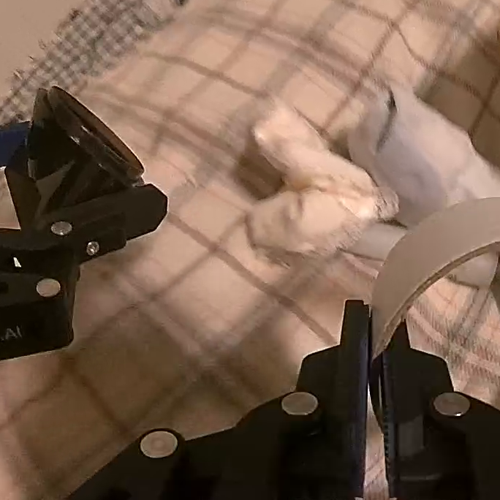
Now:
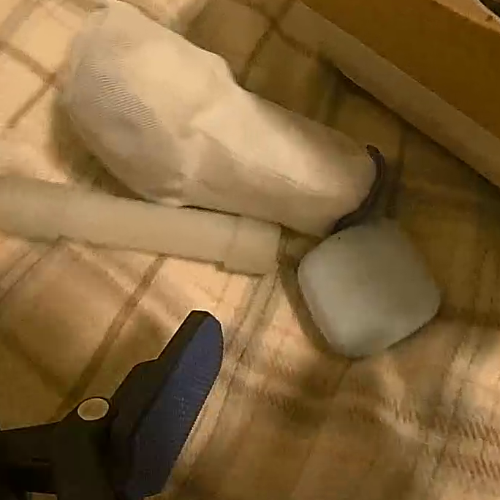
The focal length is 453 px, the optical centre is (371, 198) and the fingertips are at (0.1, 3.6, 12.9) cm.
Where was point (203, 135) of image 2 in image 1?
[462, 188]
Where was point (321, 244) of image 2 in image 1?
out of view
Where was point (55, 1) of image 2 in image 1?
[311, 68]
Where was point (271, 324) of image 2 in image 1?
[485, 321]
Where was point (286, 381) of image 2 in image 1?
[494, 360]
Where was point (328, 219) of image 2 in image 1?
out of view
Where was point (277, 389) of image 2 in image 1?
[487, 365]
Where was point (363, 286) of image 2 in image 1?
out of view
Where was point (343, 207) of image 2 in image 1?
out of view
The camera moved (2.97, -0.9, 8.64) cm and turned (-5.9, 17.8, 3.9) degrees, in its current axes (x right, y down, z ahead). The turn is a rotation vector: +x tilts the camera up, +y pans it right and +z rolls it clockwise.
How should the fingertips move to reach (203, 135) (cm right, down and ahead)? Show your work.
Match in image 1: (462, 188)
Lens distortion: too large to triangulate
Estimated depth ≈ 14.3 cm
Right of the camera ≈ -5.6 cm
Down from the camera ≈ -2.1 cm
Offset = (right, down, depth) - fingertips = (-5.6, -2.1, 14.3) - (0.1, 3.6, 12.9) = (-5.7, -5.7, 1.4) cm
Between the fingers? no
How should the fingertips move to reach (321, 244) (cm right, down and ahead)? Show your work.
Match in image 1: out of view, so can't triangulate
Estimated depth ≈ 18.0 cm
Right of the camera = (x - centre x) × depth / focal length = (321 - 371) × 18.0 / 453 = -2.0 cm
Down from the camera = (y - centre y) × depth / focal length = (244 - 198) × 18.0 / 453 = 1.8 cm
Offset = (right, down, depth) - fingertips = (-2.0, 1.8, 18.0) - (0.1, 3.6, 12.9) = (-2.1, -1.8, 5.1) cm
Between the fingers? no
